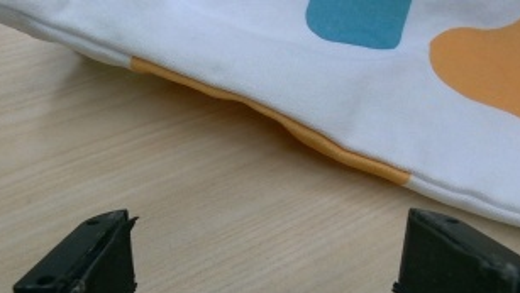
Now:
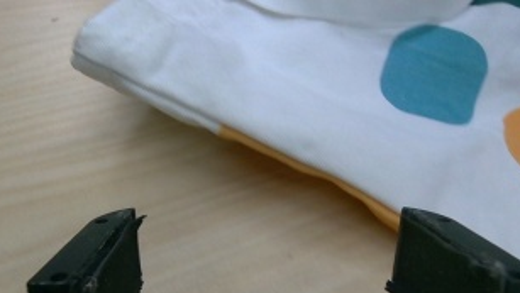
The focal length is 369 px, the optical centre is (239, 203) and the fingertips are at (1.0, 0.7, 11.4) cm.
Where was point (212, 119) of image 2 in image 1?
[121, 52]
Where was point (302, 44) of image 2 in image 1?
out of view
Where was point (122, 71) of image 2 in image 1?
[28, 11]
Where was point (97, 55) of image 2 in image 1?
out of view
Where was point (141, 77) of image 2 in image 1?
[47, 15]
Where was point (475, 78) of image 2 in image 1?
[402, 5]
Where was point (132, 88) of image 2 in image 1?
[41, 28]
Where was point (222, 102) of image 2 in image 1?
[130, 34]
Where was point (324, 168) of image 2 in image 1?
[235, 90]
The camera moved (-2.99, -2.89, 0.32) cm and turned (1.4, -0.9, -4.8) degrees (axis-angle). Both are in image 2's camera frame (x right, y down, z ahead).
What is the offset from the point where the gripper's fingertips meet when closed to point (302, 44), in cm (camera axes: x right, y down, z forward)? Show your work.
In image 1: out of view, so can't triangulate
Estimated depth: about 21.3 cm
Right of the camera = (x - centre x) * depth / focal length = (302 - 239) * 21.3 / 369 = 3.6 cm
Down from the camera = (y - centre y) * depth / focal length = (44 - 203) * 21.3 / 369 = -9.2 cm
Offset = (right, down, depth) - fingertips = (3.6, -9.2, 21.3) - (1.0, 0.7, 11.4) = (2.6, -9.9, 9.9) cm
If I closed now, would that point be between the fingertips? no
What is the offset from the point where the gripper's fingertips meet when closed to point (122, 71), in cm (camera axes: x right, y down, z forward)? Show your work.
In image 1: (28, 11)
Lens distortion: small
With the camera's turn undone = (28, 11) rotated by (-1.4, 0.9, 4.8) degrees = (54, 8)
Parallax in x = 54 - 122 = -68 px
Pixels from centre = 54 - 239 = -185 px
Depth = (focal length * move right - pixels from centre * move ahead) / parallax = (369 * (-2.99) - (-185) * 0.32) / (-68) = (-1103.31 - (-59.2)) / (-68) = -1044.11 / (-68) = 15.4 cm
Right of the camera = (x - centre x) * depth / focal length = (122 - 239) * 15.4 / 369 = -4.9 cm
Down from the camera = (y - centre y) * depth / focal length = (71 - 203) * 15.4 / 369 = -5.5 cm
Offset = (right, down, depth) - fingertips = (-4.9, -5.5, 15.4) - (1.0, 0.7, 11.4) = (-5.9, -6.2, 4.0) cm
If I closed now, would that point be between the fingertips? no
